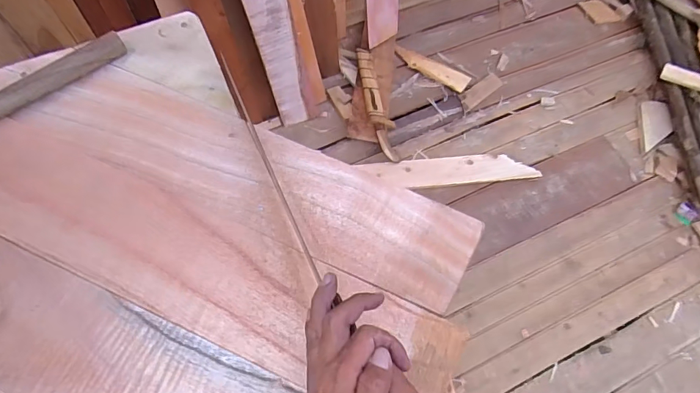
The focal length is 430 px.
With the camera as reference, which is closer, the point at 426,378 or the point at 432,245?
the point at 426,378

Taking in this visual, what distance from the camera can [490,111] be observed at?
59.73 inches

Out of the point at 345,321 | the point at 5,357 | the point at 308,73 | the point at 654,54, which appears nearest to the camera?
the point at 345,321

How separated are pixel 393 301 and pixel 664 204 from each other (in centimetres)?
131.9

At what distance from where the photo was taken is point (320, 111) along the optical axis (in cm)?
148.1

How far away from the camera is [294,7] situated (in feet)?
3.83

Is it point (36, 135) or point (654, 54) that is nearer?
point (36, 135)

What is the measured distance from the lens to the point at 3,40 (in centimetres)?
121.2

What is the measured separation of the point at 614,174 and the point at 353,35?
3.395 ft

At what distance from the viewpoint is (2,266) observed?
0.44 m

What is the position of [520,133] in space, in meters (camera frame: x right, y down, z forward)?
(0.586, -0.218, 1.486)

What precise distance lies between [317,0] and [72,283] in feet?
3.64

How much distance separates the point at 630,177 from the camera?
1.42 metres

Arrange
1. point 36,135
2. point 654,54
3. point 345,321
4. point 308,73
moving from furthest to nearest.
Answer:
point 654,54
point 308,73
point 36,135
point 345,321

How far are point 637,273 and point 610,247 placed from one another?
0.330 ft

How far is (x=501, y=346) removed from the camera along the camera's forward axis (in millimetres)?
1184

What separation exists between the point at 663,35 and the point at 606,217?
852 millimetres

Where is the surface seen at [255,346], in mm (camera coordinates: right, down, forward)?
(-93, 147, 420)

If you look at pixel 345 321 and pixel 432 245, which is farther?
pixel 432 245

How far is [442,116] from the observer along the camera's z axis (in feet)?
4.93

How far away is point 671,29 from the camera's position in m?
1.68

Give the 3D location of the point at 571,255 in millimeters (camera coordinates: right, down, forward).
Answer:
(668, 178, 1302)

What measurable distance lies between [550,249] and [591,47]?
883mm
